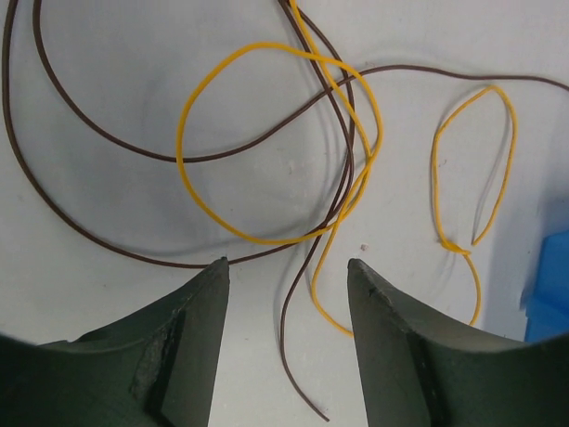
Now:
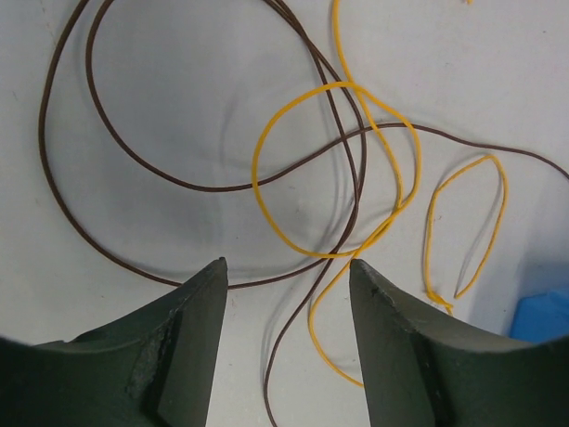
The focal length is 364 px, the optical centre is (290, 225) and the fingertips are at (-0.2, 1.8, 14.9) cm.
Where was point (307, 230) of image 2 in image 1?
[302, 192]
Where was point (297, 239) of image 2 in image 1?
[293, 204]
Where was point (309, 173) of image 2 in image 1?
[296, 131]
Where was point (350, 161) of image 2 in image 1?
[338, 113]
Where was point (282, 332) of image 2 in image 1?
[287, 299]
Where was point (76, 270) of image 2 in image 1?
[73, 262]
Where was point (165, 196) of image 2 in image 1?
[149, 174]
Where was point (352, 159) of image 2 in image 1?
[339, 111]
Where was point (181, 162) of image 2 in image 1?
[157, 134]
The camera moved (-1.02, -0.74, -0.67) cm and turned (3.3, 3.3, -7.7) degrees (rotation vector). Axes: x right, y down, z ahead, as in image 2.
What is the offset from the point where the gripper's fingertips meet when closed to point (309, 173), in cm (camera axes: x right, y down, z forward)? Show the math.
Match in image 1: (296, 131)
Lens distortion: small
With the camera's turn undone = (296, 131) rotated by (-3.3, -3.3, 7.7) degrees = (286, 153)
Disparity in x = 286 - 309 = -23 px
Pixels from centre = 286 - 290 = -4 px
Depth = (focal length * move right - pixels from centre * move ahead) / disparity = (364 * (-1.02) - (-4) * (-0.67)) / (-23) = (-371.28 - 2.68) / (-23) = -373.96 / (-23) = 16.3 cm
Right of the camera = (x - centre x) * depth / focal length = (309 - 290) * 16.3 / 364 = 0.9 cm
Down from the camera = (y - centre y) * depth / focal length = (173 - 225) * 16.3 / 364 = -2.3 cm
Offset = (right, down, depth) - fingertips = (0.9, -2.3, 16.3) - (-0.2, 1.8, 14.9) = (1.1, -4.1, 1.4) cm
Between the fingers? no
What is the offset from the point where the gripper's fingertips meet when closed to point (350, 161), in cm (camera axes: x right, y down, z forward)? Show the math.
Match in image 1: (338, 113)
Lens distortion: small
With the camera's turn undone = (338, 113) rotated by (-3.3, -3.3, 7.7) degrees = (329, 142)
Disparity in x = 329 - 350 = -21 px
Pixels from centre = 329 - 290 = 39 px
Depth = (focal length * move right - pixels from centre * move ahead) / disparity = (364 * (-1.02) - 39 * (-0.67)) / (-21) = (-371.28 - (-26.13)) / (-21) = -345.15 / (-21) = 16.4 cm
Right of the camera = (x - centre x) * depth / focal length = (350 - 290) * 16.4 / 364 = 2.7 cm
Down from the camera = (y - centre y) * depth / focal length = (161 - 225) * 16.4 / 364 = -2.9 cm
Offset = (right, down, depth) - fingertips = (2.7, -2.9, 16.4) - (-0.2, 1.8, 14.9) = (2.9, -4.7, 1.5) cm
Between the fingers? no
